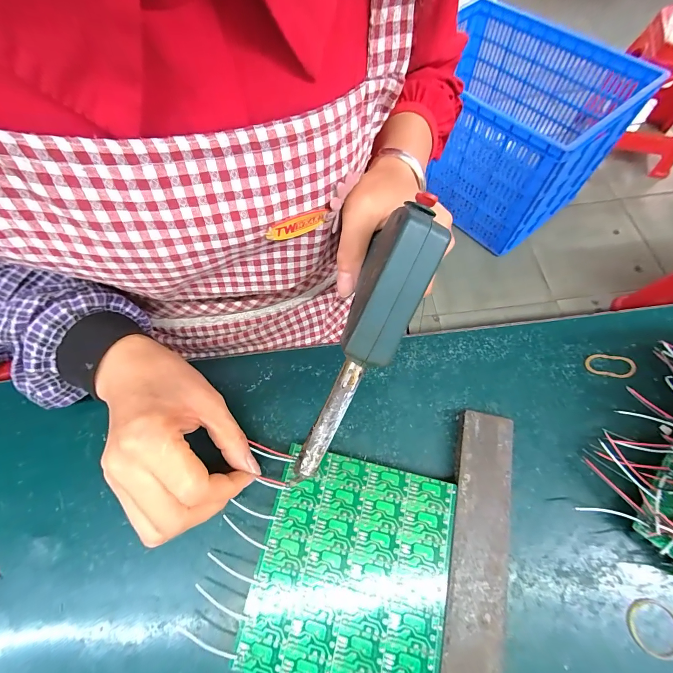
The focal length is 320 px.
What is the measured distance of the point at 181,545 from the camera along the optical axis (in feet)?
0.737

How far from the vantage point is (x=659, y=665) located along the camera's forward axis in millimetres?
185

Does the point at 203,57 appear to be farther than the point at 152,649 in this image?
No

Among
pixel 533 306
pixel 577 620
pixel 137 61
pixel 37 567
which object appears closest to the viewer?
pixel 137 61

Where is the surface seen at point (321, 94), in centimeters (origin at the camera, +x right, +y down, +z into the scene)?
(-0.8, -12.6, 16.8)

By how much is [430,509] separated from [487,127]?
1075 millimetres

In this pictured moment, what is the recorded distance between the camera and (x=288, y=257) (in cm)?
24.1

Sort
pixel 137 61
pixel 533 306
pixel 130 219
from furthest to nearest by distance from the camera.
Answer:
pixel 533 306 → pixel 130 219 → pixel 137 61

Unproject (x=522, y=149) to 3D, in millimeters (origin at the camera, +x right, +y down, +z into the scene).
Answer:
(520, -521, 899)

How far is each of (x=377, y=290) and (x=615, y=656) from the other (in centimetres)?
26.2

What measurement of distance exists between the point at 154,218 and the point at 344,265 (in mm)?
115

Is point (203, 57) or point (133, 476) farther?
point (133, 476)

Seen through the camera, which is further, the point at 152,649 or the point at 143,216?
the point at 152,649

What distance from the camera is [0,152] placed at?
0.451 feet

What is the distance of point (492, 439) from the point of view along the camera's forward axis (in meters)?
0.231

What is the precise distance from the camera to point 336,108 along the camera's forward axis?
176mm

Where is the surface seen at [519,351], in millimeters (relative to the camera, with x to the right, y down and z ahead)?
(157, 13, 274)

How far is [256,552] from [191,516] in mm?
63

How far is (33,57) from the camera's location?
12.2 centimetres

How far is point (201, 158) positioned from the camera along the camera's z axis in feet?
0.536

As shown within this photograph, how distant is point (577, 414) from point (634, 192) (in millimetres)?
1545

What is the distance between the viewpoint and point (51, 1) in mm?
110

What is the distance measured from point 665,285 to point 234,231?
138.6cm
